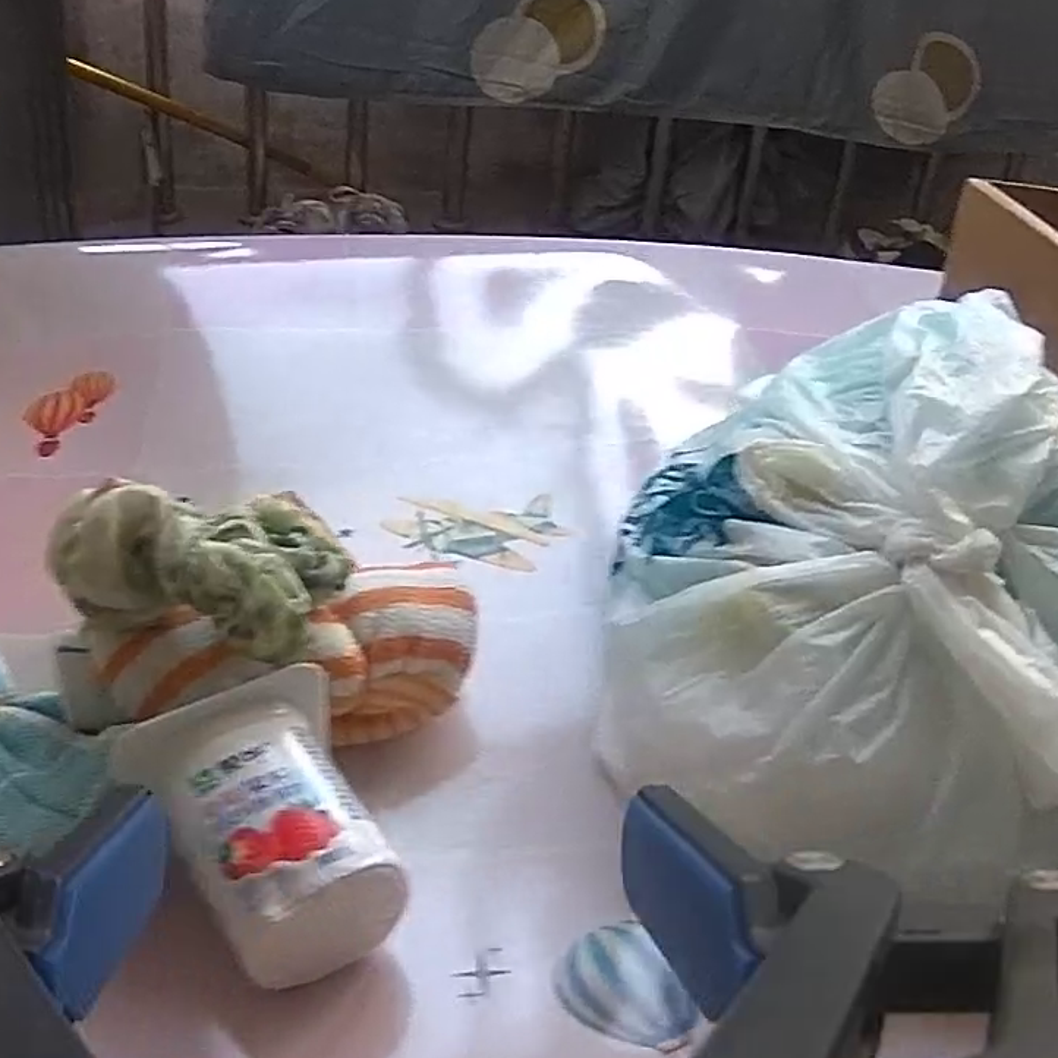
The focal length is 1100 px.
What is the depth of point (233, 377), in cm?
51.6
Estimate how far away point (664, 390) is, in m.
0.511
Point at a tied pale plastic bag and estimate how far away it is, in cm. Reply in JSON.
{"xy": [923, 635], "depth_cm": 28.1}
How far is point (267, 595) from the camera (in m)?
0.286
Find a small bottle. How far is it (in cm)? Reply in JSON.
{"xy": [296, 872], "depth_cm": 25.5}
